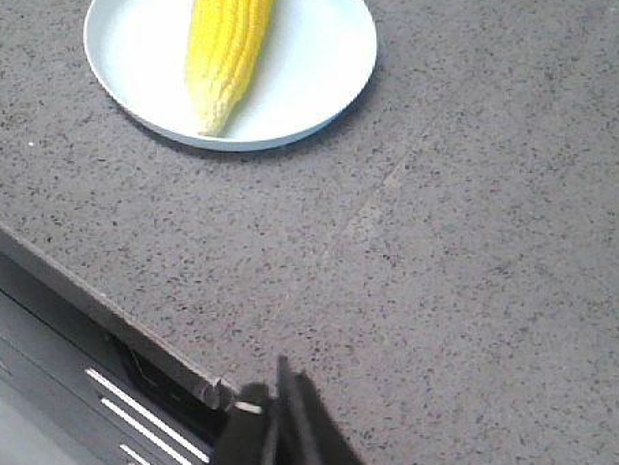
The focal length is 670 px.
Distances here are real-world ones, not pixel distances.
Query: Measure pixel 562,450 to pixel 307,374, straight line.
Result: roughly 12.5 centimeters
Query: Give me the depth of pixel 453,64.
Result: roughly 46.4 centimeters
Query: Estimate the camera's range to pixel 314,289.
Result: roughly 35.7 centimeters
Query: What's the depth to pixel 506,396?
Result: roughly 33.7 centimeters
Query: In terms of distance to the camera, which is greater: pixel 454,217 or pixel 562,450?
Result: pixel 454,217
